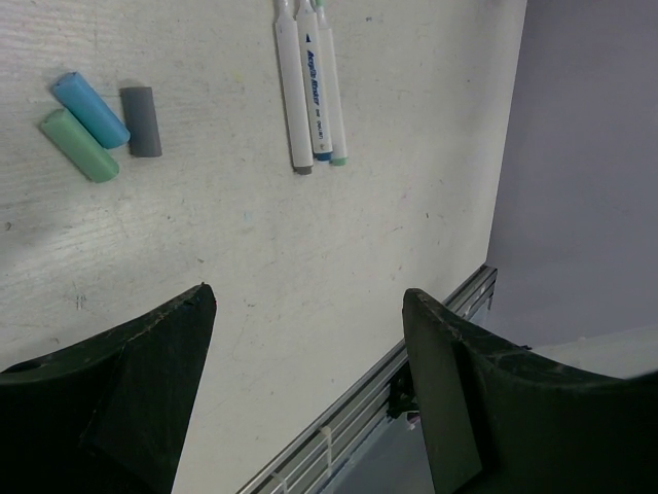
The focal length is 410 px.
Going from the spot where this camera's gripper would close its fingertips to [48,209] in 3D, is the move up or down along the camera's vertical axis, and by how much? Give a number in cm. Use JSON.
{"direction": "up", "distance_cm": 3.4}

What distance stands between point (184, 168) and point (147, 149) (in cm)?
2.8

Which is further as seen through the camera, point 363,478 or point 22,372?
point 363,478

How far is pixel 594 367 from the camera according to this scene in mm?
436

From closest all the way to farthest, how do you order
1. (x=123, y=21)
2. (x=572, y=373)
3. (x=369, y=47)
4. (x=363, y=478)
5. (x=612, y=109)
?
(x=572, y=373) → (x=123, y=21) → (x=369, y=47) → (x=363, y=478) → (x=612, y=109)

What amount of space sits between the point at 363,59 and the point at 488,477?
11.73 inches

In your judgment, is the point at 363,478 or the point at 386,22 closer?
the point at 386,22

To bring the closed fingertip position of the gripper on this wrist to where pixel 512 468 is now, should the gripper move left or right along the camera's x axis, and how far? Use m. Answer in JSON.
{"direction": "right", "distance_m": 0.038}

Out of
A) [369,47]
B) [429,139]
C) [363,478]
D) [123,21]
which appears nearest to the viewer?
[123,21]

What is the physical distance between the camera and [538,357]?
84 mm

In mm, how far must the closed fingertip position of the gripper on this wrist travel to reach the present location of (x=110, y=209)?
105

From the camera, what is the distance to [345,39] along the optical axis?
286 millimetres

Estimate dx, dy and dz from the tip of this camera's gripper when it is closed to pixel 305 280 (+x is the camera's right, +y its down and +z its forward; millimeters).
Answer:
(-7, 6, 169)

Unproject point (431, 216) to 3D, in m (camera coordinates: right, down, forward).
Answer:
(0.132, -0.041, 0.483)

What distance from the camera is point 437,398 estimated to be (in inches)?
4.09

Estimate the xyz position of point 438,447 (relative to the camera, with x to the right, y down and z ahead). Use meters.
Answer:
(0.030, 0.051, 0.103)

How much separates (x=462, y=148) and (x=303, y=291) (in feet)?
1.03

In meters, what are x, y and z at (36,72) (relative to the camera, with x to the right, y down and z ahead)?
(-0.108, -0.067, 0.151)

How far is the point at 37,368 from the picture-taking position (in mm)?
73

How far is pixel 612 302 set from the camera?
0.68 m

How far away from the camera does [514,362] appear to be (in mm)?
78

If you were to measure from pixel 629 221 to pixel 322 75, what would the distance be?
23.96 inches

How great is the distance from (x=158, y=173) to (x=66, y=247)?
0.05 metres

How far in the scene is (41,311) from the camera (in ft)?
0.57

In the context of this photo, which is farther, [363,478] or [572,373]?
[363,478]

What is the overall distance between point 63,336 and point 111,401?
0.421 feet

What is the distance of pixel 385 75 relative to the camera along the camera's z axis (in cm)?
33.5
